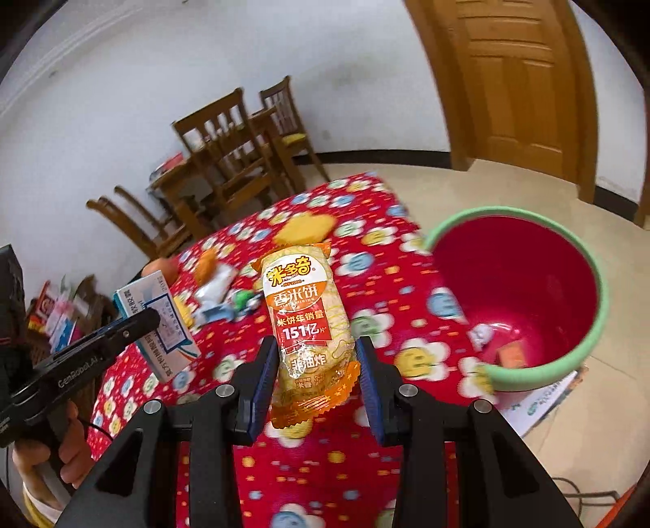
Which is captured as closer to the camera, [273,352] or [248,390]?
[248,390]

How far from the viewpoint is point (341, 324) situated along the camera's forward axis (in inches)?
4.52

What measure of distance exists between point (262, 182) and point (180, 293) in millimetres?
1078

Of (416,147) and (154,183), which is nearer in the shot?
(154,183)

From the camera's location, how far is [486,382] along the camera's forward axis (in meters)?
0.132

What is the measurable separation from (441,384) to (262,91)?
2179mm

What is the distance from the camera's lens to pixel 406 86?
3.769 feet

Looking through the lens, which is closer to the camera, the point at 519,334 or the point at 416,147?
the point at 519,334

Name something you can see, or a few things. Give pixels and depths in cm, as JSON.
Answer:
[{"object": "teal box", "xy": [174, 342], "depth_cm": 18.8}, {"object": "orange rice-cracker packet", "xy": [307, 309], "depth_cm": 11.8}]

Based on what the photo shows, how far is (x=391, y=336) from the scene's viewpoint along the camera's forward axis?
18.9cm

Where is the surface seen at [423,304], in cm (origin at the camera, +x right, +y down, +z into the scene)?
(8.7, 2.2, 19.7)

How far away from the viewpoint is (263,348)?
10.3cm

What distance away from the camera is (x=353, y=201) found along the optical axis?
371 millimetres

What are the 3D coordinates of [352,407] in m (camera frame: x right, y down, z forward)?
(0.023, 0.092, 0.160)

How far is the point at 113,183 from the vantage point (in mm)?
1601

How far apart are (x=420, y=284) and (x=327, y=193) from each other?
0.275m

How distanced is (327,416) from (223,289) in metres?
0.220

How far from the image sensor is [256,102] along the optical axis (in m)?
2.142
